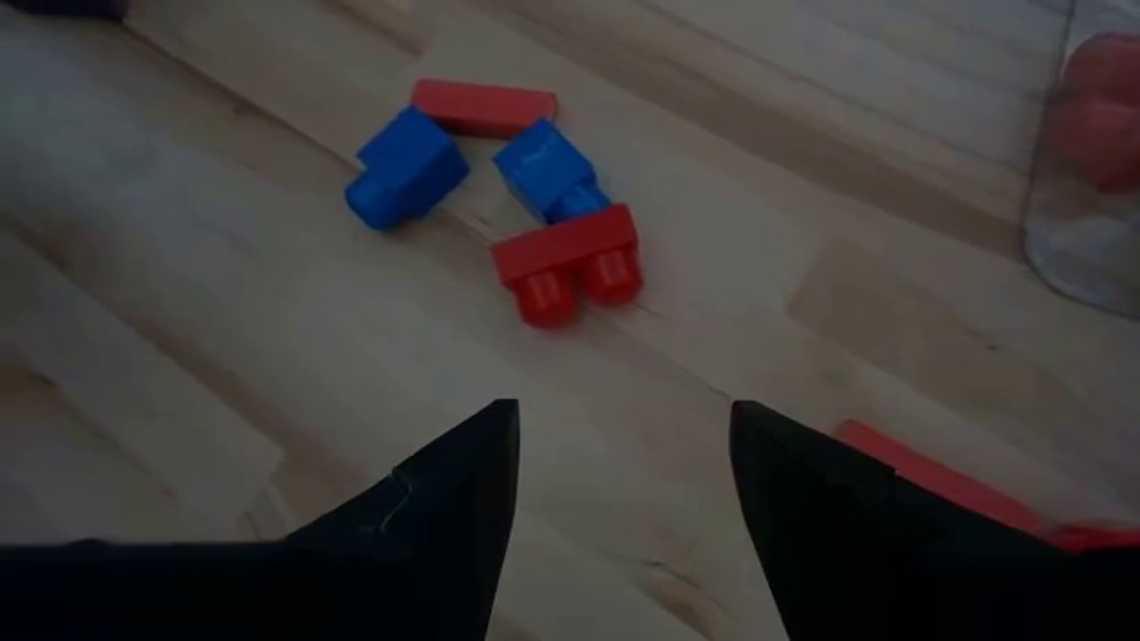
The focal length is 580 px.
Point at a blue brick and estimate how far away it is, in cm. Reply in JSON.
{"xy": [417, 168], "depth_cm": 27.5}
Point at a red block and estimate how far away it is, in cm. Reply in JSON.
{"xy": [476, 109], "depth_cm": 29.8}
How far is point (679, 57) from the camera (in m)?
0.308
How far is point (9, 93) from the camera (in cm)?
35.9
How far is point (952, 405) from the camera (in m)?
0.250
